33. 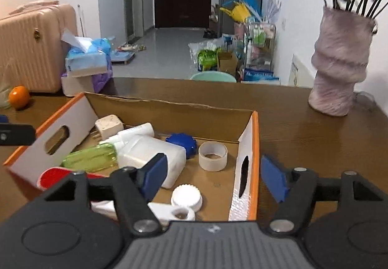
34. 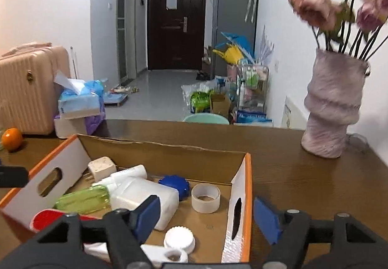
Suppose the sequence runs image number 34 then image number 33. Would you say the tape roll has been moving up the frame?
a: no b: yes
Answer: b
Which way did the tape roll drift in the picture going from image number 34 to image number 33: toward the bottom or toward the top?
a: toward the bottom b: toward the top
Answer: b
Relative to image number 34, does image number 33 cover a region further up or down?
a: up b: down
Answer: b
